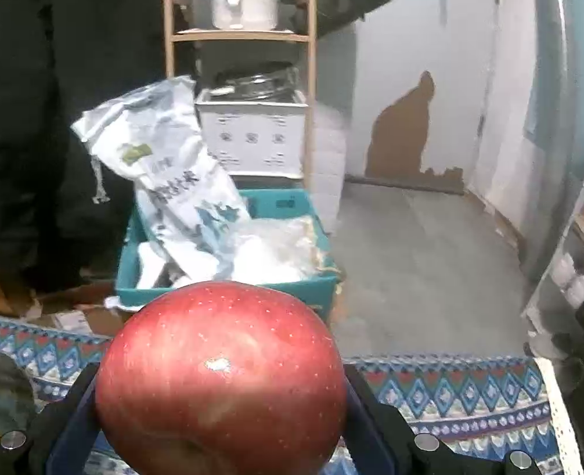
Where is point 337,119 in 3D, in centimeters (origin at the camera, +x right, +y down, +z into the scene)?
(14.9, -35.8, 105.5)

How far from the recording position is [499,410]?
1.169 feet

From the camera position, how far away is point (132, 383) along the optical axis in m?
0.077

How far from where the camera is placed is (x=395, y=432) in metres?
0.078

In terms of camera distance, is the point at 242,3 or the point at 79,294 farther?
the point at 79,294

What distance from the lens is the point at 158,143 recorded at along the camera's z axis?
555 mm

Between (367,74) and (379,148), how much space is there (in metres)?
0.355

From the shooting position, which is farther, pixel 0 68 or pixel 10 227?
pixel 10 227

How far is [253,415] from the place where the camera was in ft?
0.246

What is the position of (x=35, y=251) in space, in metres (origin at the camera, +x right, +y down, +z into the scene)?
(-0.485, 0.016, 0.559)

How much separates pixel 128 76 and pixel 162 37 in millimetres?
164

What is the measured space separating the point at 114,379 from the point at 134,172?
479 millimetres

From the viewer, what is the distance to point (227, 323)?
0.281 ft

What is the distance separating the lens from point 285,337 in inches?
3.47

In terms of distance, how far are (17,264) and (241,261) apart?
17.06 inches

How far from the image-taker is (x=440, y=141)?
1607mm

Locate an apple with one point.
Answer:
(221, 389)

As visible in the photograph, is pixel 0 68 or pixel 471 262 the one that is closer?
pixel 0 68
